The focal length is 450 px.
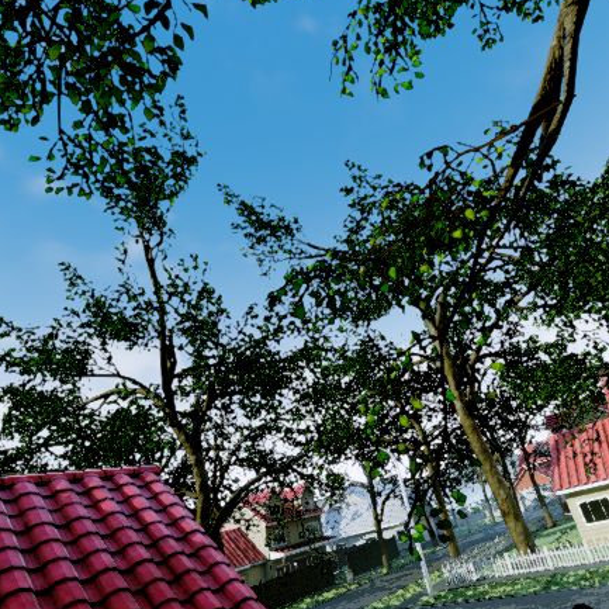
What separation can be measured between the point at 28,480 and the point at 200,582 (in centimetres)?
363

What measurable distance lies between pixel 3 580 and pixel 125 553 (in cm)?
162

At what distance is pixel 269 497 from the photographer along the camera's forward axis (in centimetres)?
4718

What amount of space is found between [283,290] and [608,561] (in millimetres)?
27051

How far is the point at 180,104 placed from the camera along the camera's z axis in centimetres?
1173

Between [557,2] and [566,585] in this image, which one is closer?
[557,2]

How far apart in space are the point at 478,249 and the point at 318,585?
144 ft

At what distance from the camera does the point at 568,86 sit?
2.98 m

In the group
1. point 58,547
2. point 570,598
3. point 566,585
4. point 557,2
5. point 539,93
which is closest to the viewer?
point 539,93

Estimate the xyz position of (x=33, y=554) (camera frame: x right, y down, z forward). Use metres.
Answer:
(-3.81, 3.56, 6.94)

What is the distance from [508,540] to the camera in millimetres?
35019

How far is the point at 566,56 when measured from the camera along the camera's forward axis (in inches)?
116

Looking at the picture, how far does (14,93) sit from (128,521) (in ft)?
26.4

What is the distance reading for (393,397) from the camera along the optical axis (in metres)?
41.9

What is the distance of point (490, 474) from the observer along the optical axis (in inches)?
1091

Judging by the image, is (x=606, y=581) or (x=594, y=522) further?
(x=594, y=522)

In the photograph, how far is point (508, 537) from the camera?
3523cm

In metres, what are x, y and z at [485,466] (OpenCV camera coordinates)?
(11.77, 10.30, 27.98)

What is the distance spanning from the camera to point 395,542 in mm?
50068

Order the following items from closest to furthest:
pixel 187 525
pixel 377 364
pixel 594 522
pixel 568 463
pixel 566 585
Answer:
pixel 187 525 < pixel 566 585 < pixel 594 522 < pixel 568 463 < pixel 377 364

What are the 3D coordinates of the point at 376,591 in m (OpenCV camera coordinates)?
(5.44, 20.77, 32.77)

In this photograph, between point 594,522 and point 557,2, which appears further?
point 594,522

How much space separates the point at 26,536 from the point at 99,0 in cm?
864
